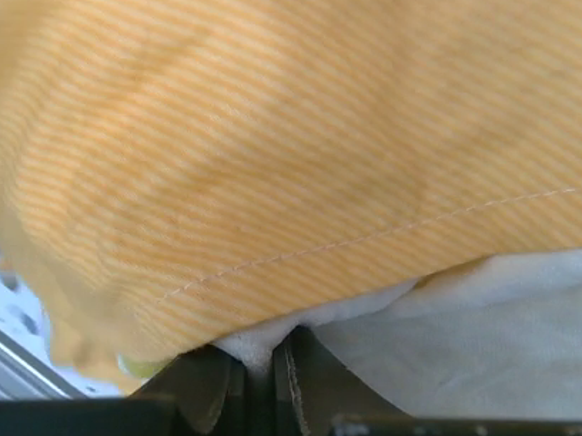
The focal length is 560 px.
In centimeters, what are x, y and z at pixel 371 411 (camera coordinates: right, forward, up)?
(0.5, 3.4, -1.2)

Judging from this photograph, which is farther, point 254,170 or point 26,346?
point 26,346

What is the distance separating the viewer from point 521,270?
0.110 m

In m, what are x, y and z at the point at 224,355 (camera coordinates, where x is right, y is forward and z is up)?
(-0.012, 0.097, -0.024)

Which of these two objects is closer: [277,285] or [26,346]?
[277,285]

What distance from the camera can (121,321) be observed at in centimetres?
10.6

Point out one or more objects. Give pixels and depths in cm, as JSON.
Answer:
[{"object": "pillowcase", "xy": [298, 101], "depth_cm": 9.4}]

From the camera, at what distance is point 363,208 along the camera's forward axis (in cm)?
10.1

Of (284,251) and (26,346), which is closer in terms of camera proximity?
(284,251)

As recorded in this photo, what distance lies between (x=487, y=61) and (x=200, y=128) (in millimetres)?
51

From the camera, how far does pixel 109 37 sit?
0.098m

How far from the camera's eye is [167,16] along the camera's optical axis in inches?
3.72

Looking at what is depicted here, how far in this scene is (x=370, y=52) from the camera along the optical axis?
9.7cm

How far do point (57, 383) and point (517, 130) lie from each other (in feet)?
1.108

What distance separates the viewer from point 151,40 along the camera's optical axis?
0.096 metres

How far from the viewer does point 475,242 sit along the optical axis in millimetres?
104

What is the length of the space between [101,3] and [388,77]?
51 mm

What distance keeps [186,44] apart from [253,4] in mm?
13
